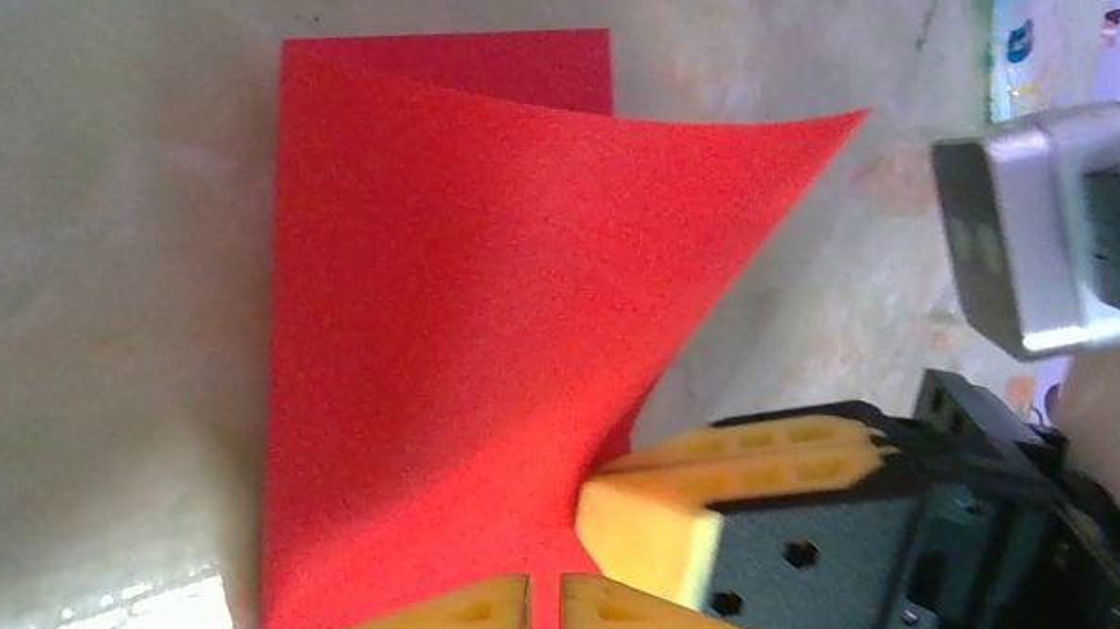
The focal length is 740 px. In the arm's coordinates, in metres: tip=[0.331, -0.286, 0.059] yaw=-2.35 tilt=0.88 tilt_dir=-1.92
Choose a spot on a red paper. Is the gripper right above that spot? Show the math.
Red paper: pixel (495, 265)
Going straight down, the gripper lands at: (361, 478)
Error right in the image ~ 0.028 m
Error up in the image ~ 0.034 m
Image right, in the arm's axes = (cos(yaw), sin(yaw)) = (cos(-2.35), sin(-2.35)) = (-0.703, -0.711)
Image up, in the arm's axes = (-sin(yaw), cos(yaw)) = (0.711, -0.703)
Move = error right * image right + error up * image up = 0.028 * (-0.703, -0.711) + 0.034 * (0.711, -0.703) = (0.004, -0.044) m
New position = tip + move = (0.331, -0.286) + (0.004, -0.044) = (0.335, -0.330) m
Distance to move = sqrt(0.004**2 + (-0.044)**2) = 0.044 m
Lined up (within 0.02 m)? 0.044 >= 0.02, so no
